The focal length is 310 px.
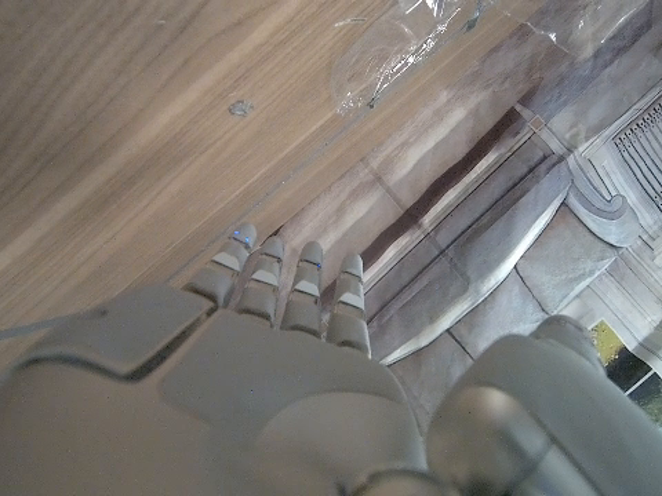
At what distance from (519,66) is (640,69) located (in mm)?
236

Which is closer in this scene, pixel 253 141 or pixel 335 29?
pixel 335 29

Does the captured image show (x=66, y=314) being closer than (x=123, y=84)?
No

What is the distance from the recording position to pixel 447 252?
66.6 centimetres

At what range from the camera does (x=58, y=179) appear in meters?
0.165

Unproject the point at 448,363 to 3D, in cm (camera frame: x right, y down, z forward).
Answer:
(25.4, 23.0, 65.6)

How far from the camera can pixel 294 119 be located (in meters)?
0.302

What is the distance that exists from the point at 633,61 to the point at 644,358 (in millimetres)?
568

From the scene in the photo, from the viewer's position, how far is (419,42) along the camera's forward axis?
1.201 feet

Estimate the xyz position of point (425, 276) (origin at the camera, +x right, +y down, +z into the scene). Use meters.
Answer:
(0.207, 0.058, 0.673)

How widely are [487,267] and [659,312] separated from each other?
37.2cm

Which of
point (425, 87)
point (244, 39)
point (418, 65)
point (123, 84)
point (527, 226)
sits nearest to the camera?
point (123, 84)

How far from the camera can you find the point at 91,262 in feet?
0.838

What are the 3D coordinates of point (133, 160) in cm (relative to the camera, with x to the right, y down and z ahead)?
(-12.4, -5.1, 19.2)

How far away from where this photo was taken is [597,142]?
64.3 centimetres

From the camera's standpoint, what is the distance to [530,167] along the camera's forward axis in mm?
648

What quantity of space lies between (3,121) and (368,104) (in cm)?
37.5

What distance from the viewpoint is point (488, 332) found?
652 millimetres

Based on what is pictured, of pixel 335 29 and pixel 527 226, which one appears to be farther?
pixel 527 226

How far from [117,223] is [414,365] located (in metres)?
0.619

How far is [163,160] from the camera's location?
213mm

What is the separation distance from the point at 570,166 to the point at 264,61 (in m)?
0.697

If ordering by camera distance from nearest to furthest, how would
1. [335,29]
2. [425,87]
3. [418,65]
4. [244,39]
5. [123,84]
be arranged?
[123,84] < [244,39] < [335,29] < [418,65] < [425,87]
